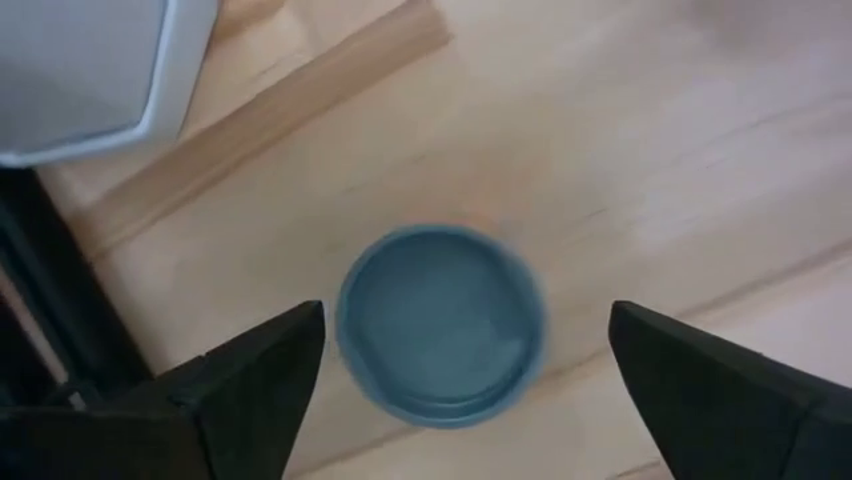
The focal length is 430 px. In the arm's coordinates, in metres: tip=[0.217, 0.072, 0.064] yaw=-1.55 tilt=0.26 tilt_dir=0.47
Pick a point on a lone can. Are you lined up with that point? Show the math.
Lone can: at (442, 324)
Going straight down, the gripper lands at: (473, 281)
Error right in the picture ≈ -0.011 m
Error up in the picture ≈ -0.016 m
Picture right, in the arm's axes = (cos(yaw), sin(yaw)) = (cos(-1.55), sin(-1.55)) = (0.021, -1.000)
Picture up, in the arm's axes = (-sin(yaw), cos(yaw)) = (1.000, 0.021)
Move = error right × picture right + error up × picture up = -0.011 × (0.021, -1.000) + (-0.016) × (1.000, 0.021) = (-0.016, 0.011) m
New position = tip + move = (0.217, 0.072) + (-0.016, 0.011) = (0.201, 0.083) m
Distance to move = √((-0.016)² + 0.011²) = 0.019 m
Lined up (within 0.02 m)? 0.019 < 0.02, so yes
